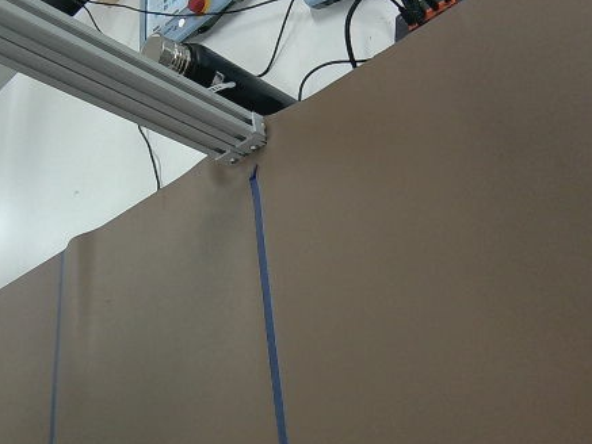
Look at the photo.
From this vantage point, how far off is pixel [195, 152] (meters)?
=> 0.940 m.
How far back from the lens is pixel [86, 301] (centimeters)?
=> 84.0 cm.
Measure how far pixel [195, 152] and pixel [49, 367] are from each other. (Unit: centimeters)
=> 36.9 cm.
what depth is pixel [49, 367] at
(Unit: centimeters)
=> 85.8 cm.
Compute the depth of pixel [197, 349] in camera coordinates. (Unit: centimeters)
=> 66.6 cm.
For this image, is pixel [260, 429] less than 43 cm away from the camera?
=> Nope.
